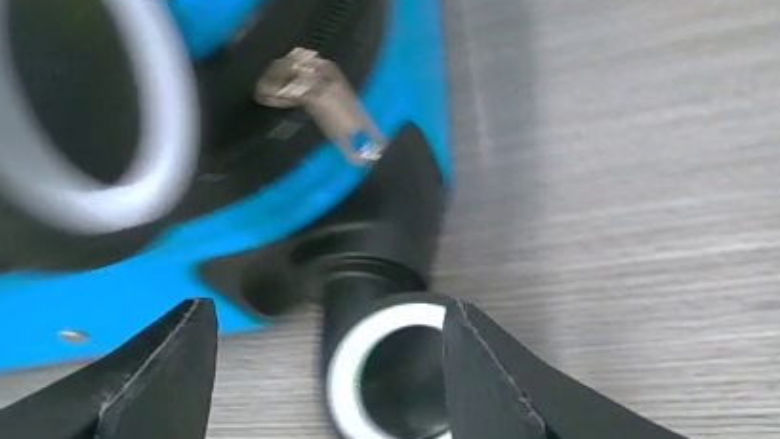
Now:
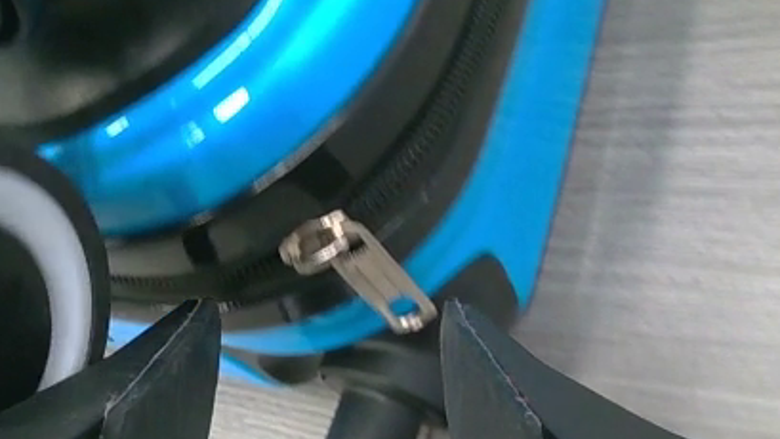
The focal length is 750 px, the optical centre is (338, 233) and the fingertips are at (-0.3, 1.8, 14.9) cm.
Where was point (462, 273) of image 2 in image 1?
[398, 135]
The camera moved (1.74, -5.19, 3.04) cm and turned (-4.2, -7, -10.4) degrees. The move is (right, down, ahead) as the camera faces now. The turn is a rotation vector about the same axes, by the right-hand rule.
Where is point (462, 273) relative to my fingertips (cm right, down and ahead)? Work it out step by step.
Same point in image 1: (398, 135)
Lens distortion: small
Corrected for the turn = (398, 135) rotated by (4.2, 7, 10.4) degrees = (515, 98)
Shift in y = 98 - 273 = -175 px
Pixels from centre = 98 - 233 = -135 px
Depth = (focal length * move down - pixels from centre * move ahead) / shift = (750 * (-5.19) - (-135) * 3.04) / (-175) = (-3892.5 - (-410.4)) / (-175) = -3482.1 / (-175) = 19.9 cm
Right of the camera = (x - centre x) * depth / focal length = (462 - 338) * 19.9 / 750 = 3.3 cm
Down from the camera = (y - centre y) * depth / focal length = (273 - 233) * 19.9 / 750 = 1.1 cm
Offset = (right, down, depth) - fingertips = (3.3, 1.1, 19.9) - (-0.3, 1.8, 14.9) = (3.6, -0.7, 5.0) cm
Between the fingers? no
